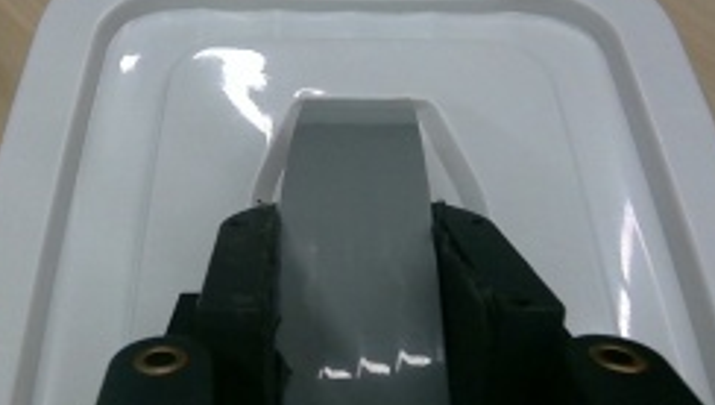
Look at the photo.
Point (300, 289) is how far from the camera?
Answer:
9.4 cm
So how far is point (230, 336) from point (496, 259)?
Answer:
3.8 cm
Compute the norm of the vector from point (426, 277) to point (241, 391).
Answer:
3.4 cm
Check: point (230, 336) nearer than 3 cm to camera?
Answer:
no
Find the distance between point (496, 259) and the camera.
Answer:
9.0 cm
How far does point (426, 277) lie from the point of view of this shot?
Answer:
9.6 cm
